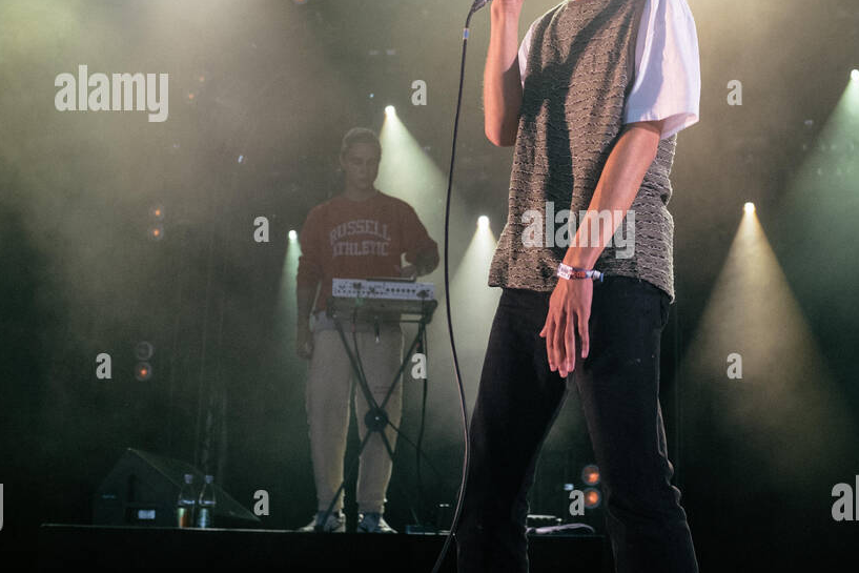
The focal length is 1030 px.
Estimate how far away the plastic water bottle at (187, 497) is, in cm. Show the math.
Endpoints: (187, 473), (184, 528)
Actual span ≈ 24.7 cm
Apparent span = sqrt((187 - 184)^2 + (528 - 473)^2) = 55 px
Depth = focal length * actual span / apparent span = 1030 * 24.7 / 55 = 462.6 cm
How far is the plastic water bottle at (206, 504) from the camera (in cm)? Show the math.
Endpoints: (206, 474), (203, 528)
Actual span ≈ 25.0 cm
Apparent span = sqrt((206 - 203)^2 + (528 - 474)^2) = 54 px
Depth = focal length * actual span / apparent span = 1030 * 25.0 / 54 = 476.9 cm
